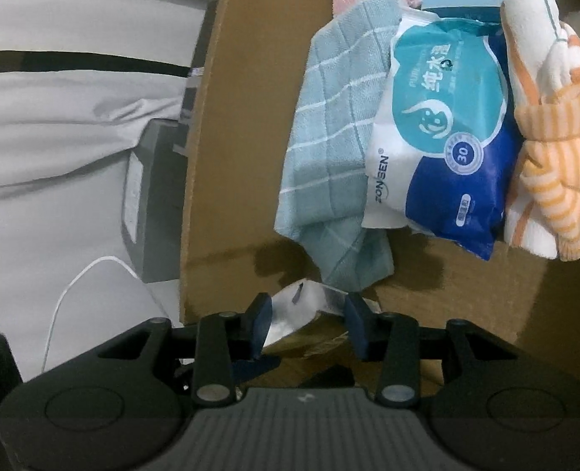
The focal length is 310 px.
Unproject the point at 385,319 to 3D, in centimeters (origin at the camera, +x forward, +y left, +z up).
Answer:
(9.9, -3.2, -2.8)

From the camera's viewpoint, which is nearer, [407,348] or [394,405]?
[394,405]

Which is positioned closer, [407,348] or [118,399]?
[118,399]

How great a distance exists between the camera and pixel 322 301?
0.444 feet

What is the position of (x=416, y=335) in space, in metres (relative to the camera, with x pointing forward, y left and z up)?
(0.083, -0.037, -0.029)

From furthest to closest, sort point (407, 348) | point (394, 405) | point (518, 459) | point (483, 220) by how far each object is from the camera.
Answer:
point (483, 220)
point (407, 348)
point (394, 405)
point (518, 459)

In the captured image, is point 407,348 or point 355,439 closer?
point 355,439

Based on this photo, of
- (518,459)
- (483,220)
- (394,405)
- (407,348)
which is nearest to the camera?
(518,459)

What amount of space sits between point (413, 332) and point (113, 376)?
82 millimetres

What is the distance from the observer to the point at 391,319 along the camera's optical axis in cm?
9.8

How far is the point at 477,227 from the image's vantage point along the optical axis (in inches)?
5.85

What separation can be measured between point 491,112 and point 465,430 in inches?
6.22

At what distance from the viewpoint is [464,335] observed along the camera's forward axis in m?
0.077

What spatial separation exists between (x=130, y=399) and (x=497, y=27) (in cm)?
23.8

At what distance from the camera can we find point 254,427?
0.155 feet

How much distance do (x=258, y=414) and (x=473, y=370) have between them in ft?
0.157

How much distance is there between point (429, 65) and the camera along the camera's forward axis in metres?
0.159

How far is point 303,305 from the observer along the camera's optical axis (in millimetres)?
136

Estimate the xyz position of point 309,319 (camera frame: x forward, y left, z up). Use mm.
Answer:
(135, -9, -37)

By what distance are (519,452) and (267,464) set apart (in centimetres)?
4.4

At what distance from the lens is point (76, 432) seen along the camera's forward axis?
40 millimetres

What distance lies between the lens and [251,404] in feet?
0.180

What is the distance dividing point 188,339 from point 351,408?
5.5 centimetres
